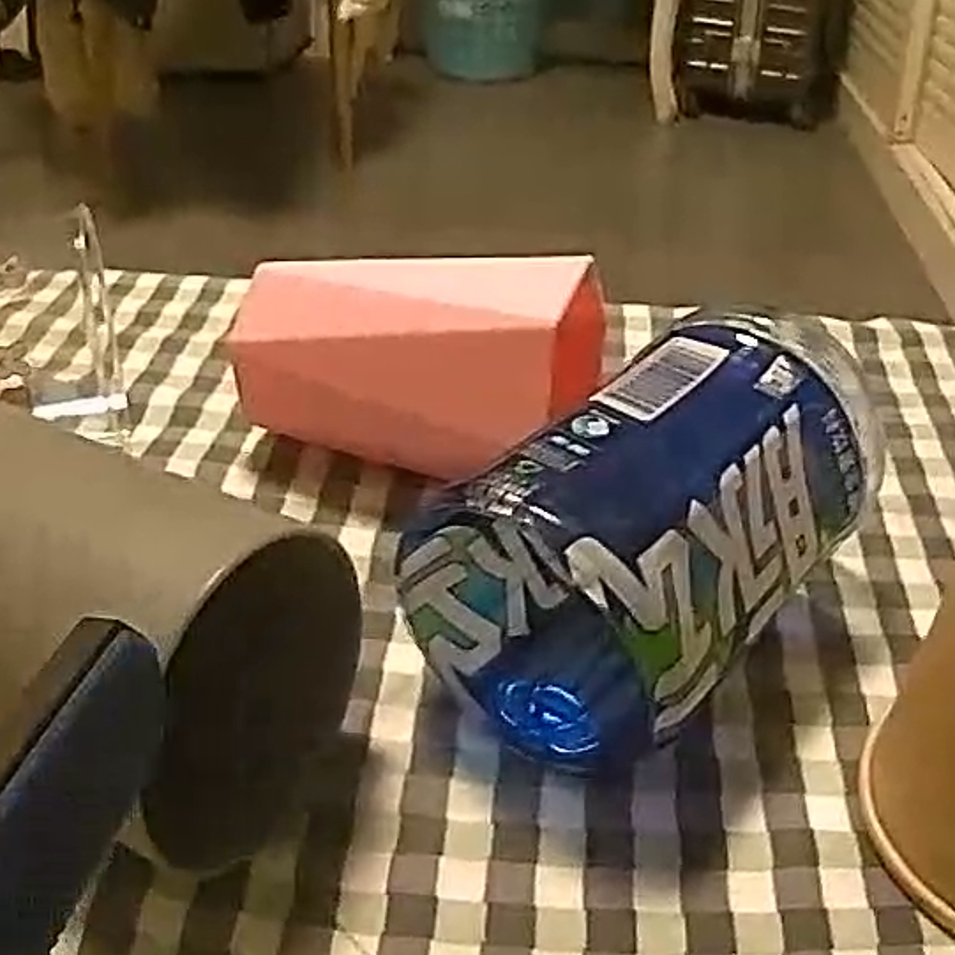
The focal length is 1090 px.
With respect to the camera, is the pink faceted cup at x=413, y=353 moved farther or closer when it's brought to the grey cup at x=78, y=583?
closer

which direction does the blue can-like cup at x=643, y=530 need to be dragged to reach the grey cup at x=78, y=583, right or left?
left

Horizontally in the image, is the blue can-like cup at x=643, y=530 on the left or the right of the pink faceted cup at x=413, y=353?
right

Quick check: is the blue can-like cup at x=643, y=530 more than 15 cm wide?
nope

